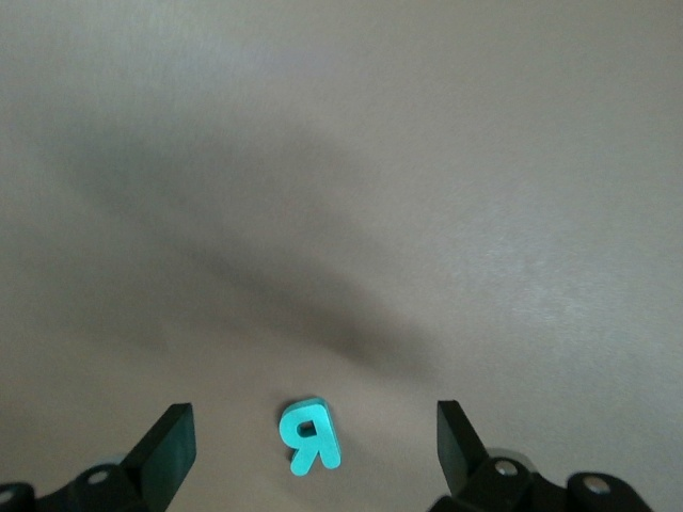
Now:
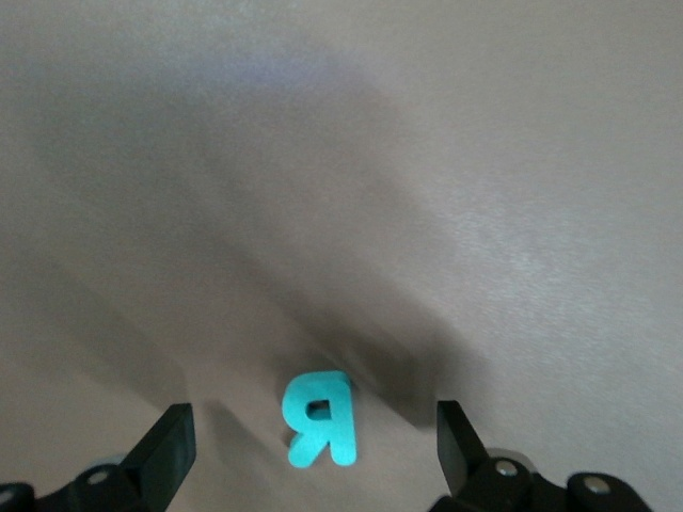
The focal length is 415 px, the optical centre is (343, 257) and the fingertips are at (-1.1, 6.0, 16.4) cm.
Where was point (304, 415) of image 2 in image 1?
[297, 434]
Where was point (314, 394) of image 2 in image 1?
[302, 417]
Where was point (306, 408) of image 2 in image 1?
[298, 428]
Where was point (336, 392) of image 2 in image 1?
[318, 413]
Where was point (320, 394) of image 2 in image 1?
[307, 416]
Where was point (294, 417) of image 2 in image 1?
[289, 437]
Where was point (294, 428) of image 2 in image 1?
[290, 445]
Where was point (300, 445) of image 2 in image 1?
[297, 458]
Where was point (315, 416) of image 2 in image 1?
[305, 434]
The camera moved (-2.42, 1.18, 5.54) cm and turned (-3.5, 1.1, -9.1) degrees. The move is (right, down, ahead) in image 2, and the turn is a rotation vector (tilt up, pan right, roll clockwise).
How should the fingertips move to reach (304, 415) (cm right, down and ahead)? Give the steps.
Same point in image 1: (297, 434)
Lens distortion: small
With the camera's turn undone = (297, 434) rotated by (3.5, -1.1, 9.1) degrees = (265, 395)
Disparity in x = 265 - 304 = -39 px
Pixels from centre = 265 - 343 = -78 px
Depth = (focal length × move right - pixels from centre × move ahead) / disparity = (415 × (-2.42) - (-78) × 5.54) / (-39) = (-1004.3 - (-432.12)) / (-39) = -572.18 / (-39) = 14.7 cm
Right of the camera = (x - centre x) × depth / focal length = (304 - 343) × 14.7 / 415 = -1.4 cm
Down from the camera = (y - centre y) × depth / focal length = (415 - 257) × 14.7 / 415 = 5.6 cm
From the fingertips = (right, down, depth) - fingertips = (-1.4, 5.6, 14.7) - (-1.1, 6.0, 16.4) = (-0.3, -0.4, -1.7) cm
Would closing now pinch that exact spot? yes
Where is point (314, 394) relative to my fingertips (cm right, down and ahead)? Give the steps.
Same point in image 1: (302, 417)
Lens distortion: small
With the camera's turn undone = (302, 417) rotated by (3.5, -1.1, 9.1) degrees = (273, 380)
Disparity in x = 273 - 314 = -41 px
Pixels from centre = 273 - 343 = -70 px
Depth = (focal length × move right - pixels from centre × move ahead) / disparity = (415 × (-2.42) - (-70) × 5.54) / (-41) = (-1004.3 - (-387.8)) / (-41) = -616.5 / (-41) = 15.0 cm
Right of the camera = (x - centre x) × depth / focal length = (314 - 343) × 15.0 / 415 = -1.0 cm
Down from the camera = (y - centre y) × depth / focal length = (394 - 257) × 15.0 / 415 = 5.0 cm
From the fingertips = (right, down, depth) - fingertips = (-1.0, 5.0, 15.0) - (-1.1, 6.0, 16.4) = (0.1, -1.0, -1.4) cm
Would closing now pinch that exact spot? maybe
